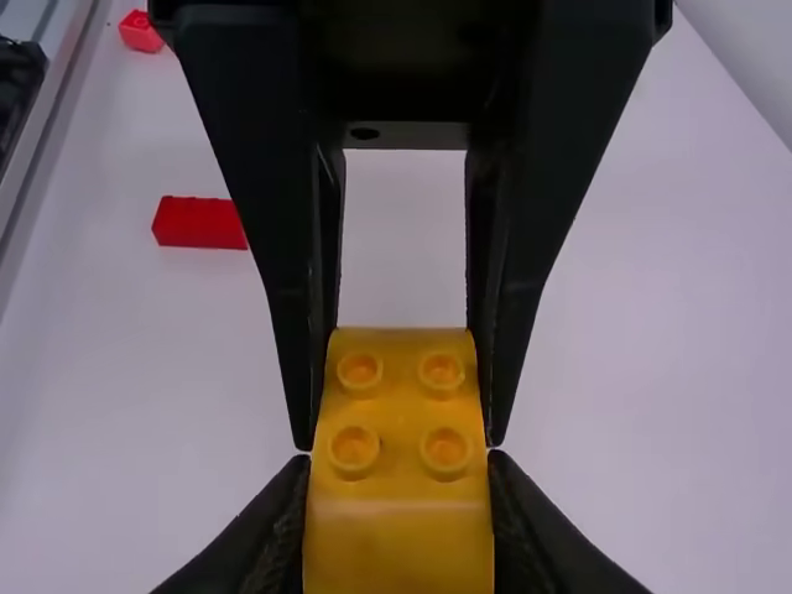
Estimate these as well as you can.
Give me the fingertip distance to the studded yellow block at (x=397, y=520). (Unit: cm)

1.5 centimetres

